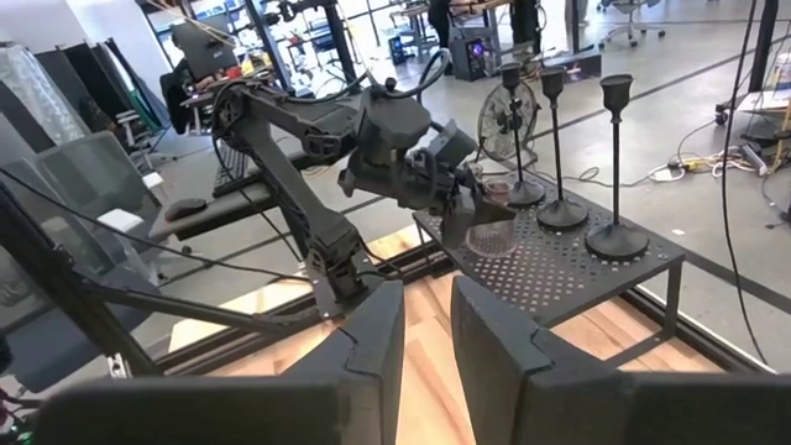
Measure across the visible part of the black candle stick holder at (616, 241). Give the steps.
Physical size: about 20.7 cm
Edge pixels: (617, 76), (617, 260)
Size in pixels = 260 - 76 = 184 px
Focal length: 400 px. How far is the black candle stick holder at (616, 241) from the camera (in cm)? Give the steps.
Depth = focal length * physical size / size in pixels = 400 * 20.7 / 184 = 45.0 cm
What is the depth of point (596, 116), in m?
3.21
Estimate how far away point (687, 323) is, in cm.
51.0
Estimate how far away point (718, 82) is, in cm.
311.7
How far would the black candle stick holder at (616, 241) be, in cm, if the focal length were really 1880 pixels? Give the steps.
Depth = focal length * physical size / size in pixels = 1880 * 20.7 / 184 = 211.5 cm
